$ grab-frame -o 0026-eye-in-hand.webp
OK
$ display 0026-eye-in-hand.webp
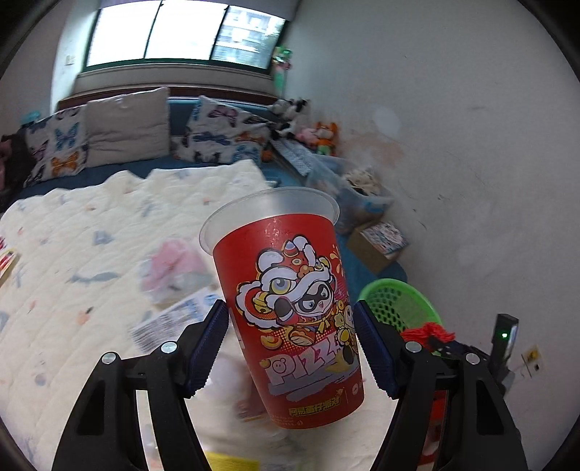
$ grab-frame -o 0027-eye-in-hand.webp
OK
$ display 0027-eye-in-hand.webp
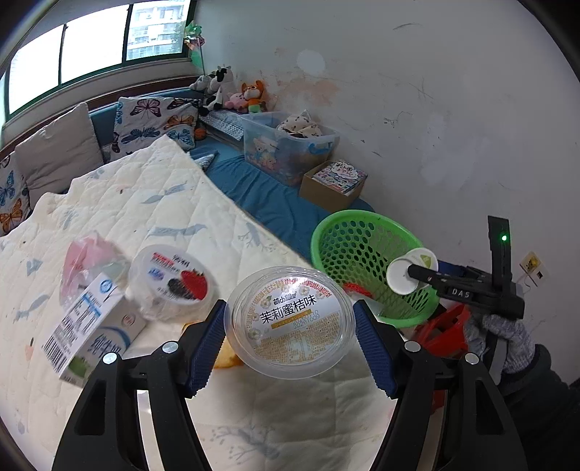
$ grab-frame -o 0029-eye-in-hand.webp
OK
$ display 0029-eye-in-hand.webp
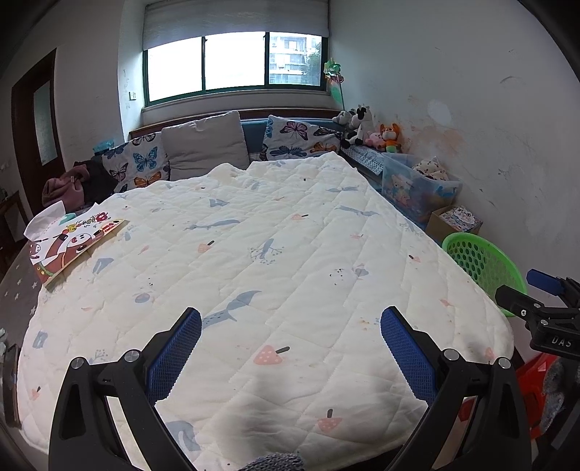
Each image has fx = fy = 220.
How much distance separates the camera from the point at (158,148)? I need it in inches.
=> The estimated depth of the point at (158,148) from the camera is 51.5 inches.
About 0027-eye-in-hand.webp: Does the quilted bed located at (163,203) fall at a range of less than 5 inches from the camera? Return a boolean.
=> false
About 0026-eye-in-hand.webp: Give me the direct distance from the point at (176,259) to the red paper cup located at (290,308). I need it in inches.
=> distance from the point at (176,259) to the red paper cup located at (290,308) is roughly 9.1 inches
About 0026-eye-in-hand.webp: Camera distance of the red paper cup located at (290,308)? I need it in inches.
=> As far as I can tell, the red paper cup located at (290,308) is 3.7 inches from the camera.
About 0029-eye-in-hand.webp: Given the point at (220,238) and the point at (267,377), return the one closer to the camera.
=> Looking at the point at (220,238) and the point at (267,377), the camera sits closer to the point at (267,377).
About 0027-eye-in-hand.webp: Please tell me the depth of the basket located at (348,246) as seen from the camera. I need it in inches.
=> As far as I can tell, the basket located at (348,246) is 20.3 inches from the camera.
